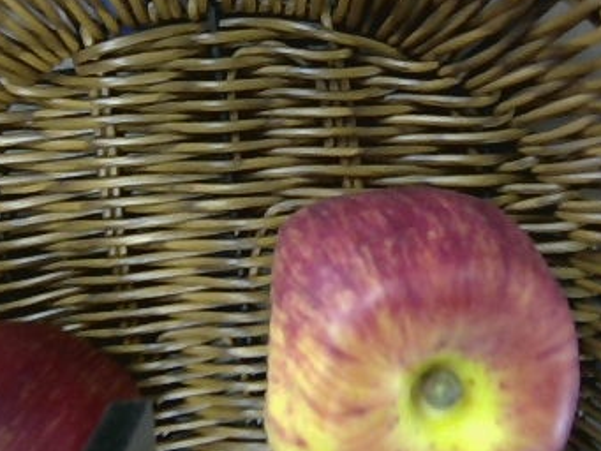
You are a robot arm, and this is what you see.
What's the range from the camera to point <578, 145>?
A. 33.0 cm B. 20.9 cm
B. 20.9 cm

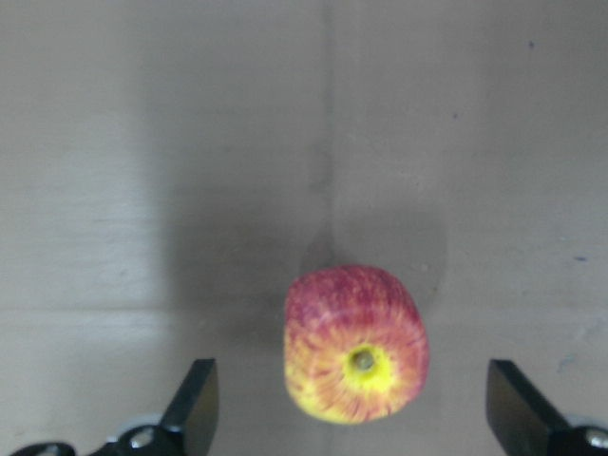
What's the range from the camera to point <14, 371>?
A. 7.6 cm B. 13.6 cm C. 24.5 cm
C. 24.5 cm

